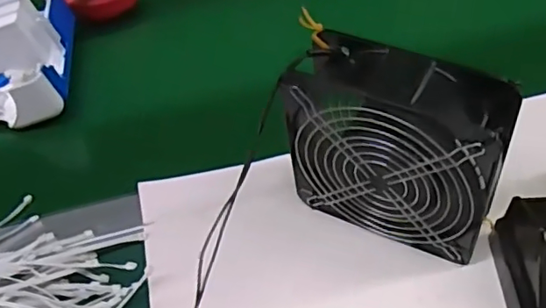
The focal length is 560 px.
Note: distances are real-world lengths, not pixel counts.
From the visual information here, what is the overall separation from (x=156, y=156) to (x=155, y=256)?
0.755 feet

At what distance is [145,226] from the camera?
18.47 inches

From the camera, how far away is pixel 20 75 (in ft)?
2.005

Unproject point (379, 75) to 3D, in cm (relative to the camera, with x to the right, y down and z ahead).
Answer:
(6.8, -5.0, 34.9)

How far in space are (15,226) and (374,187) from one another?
0.301 meters

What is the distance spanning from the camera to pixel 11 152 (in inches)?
23.18

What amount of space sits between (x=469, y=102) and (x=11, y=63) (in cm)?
47.7

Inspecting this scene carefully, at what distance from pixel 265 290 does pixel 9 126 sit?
1.043 feet

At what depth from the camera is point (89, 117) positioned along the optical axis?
1.975 feet

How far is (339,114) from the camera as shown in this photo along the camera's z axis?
36.1 centimetres

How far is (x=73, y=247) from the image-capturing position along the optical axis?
0.459m

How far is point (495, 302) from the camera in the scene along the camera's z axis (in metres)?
0.390

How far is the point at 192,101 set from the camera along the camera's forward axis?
0.679m

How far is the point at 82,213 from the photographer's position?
49.2 centimetres

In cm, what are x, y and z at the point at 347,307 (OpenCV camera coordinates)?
(5.6, 11.4, 40.6)

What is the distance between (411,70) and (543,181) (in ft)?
0.664

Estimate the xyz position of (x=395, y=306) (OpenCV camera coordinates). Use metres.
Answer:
(0.092, 0.113, 0.402)

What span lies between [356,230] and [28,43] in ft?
1.275

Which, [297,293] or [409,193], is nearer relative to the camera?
[409,193]
